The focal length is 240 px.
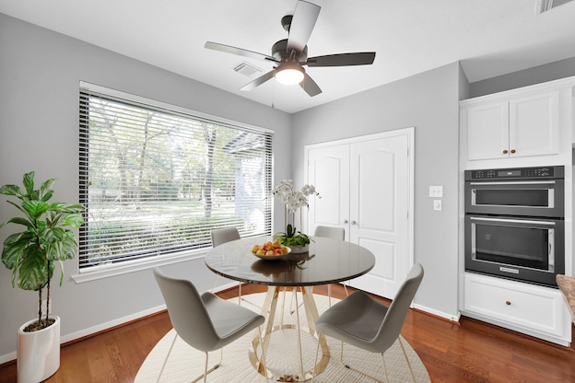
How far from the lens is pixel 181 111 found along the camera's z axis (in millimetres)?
2842

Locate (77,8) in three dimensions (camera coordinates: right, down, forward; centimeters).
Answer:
(-158, -138, 182)

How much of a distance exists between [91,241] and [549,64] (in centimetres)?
487

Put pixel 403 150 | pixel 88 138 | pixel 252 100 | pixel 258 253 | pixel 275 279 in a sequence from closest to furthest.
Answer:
pixel 275 279 < pixel 258 253 < pixel 88 138 < pixel 403 150 < pixel 252 100

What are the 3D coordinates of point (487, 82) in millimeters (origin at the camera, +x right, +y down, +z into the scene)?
(2381, -1299, 2928)

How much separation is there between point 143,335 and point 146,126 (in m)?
2.07

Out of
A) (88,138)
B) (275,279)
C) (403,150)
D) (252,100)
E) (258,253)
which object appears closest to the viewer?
(275,279)

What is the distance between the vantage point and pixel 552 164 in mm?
2166

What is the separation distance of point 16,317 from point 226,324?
183cm

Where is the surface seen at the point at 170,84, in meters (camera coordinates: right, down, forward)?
(-1.33, -1.22, 2.76)

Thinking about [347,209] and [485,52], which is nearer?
[485,52]

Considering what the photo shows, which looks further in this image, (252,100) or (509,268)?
(252,100)

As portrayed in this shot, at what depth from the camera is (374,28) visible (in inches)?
79.9

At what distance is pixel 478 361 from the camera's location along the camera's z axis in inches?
77.1

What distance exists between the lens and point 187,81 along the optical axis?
2.91 metres

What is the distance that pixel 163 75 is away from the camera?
270 centimetres

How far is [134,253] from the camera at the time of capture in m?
2.51

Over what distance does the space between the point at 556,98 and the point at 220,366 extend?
3.56 meters

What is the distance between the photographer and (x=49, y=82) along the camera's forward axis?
2020mm

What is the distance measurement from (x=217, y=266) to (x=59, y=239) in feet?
3.79

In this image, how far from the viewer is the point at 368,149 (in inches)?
128

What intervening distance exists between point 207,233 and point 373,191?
2228mm
